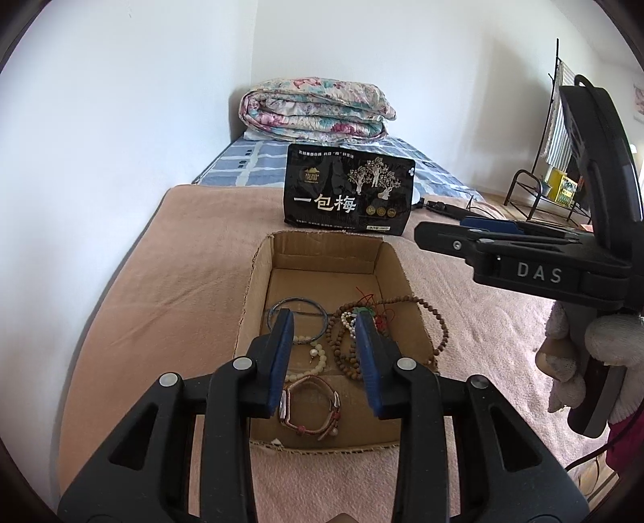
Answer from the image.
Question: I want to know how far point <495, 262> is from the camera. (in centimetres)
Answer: 9.0 centimetres

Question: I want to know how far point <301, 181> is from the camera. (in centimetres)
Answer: 42.6 centimetres

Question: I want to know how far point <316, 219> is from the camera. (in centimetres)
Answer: 45.5 centimetres

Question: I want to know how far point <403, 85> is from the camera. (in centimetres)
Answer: 134.4 centimetres

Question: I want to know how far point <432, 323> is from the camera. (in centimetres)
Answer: 30.8 centimetres

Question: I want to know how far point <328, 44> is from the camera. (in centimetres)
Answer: 114.8 centimetres

